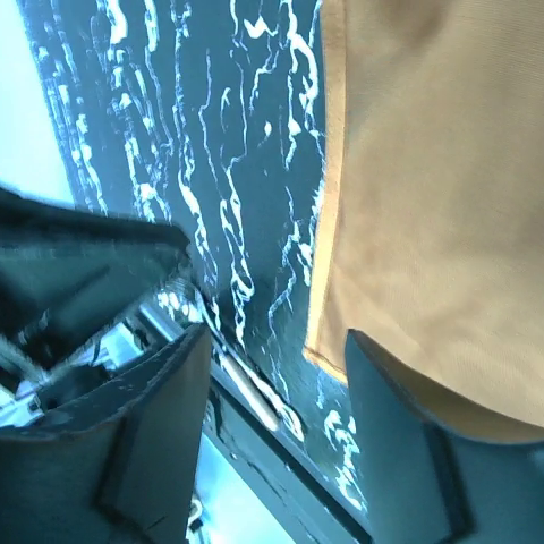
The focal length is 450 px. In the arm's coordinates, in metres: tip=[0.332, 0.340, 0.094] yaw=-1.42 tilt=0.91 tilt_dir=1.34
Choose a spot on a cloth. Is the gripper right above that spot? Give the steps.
Cloth: at (476, 248)
Going straight down, the gripper lands at: (419, 253)
Error right in the picture ≈ 0.024 m
Error up in the picture ≈ 0.013 m
Picture right, in the arm's axes = (cos(yaw), sin(yaw)) = (cos(-1.42), sin(-1.42)) = (0.150, -0.989)
Picture up, in the arm's axes = (-sin(yaw), cos(yaw)) = (0.989, 0.150)
Move = error right × picture right + error up × picture up = 0.024 × (0.150, -0.989) + 0.013 × (0.989, 0.150) = (0.016, -0.022) m
Goal = tip + move = (0.332, 0.340) + (0.016, -0.022) = (0.348, 0.318) m
Length of the move = √(0.016² + (-0.022)²) = 0.027 m
Lined up (within 0.02 m)? 0.027 ≥ 0.02, so no
